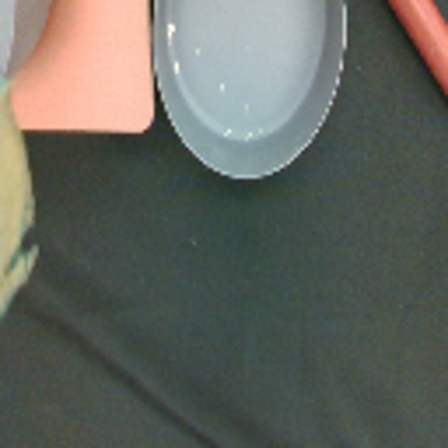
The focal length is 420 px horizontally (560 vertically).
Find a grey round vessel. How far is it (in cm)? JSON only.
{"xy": [246, 78], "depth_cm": 31.4}
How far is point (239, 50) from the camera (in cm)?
30.9
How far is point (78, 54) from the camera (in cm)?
28.1
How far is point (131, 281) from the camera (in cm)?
35.5
